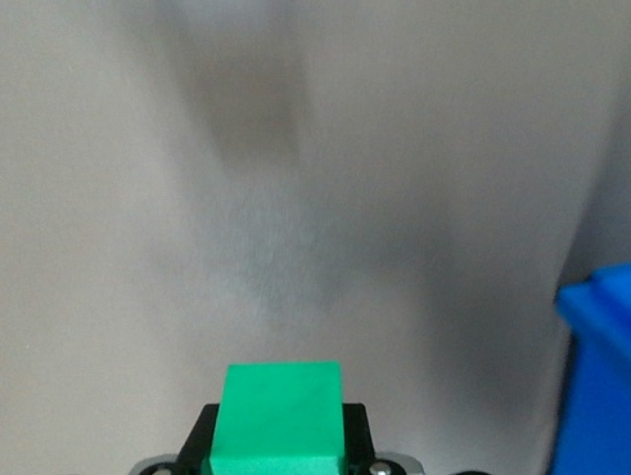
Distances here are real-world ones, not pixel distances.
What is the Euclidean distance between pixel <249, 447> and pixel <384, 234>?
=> I get 15.4 cm.
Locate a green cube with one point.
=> <280, 447>
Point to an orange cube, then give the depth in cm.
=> This image doesn't seem to have an orange cube in it.
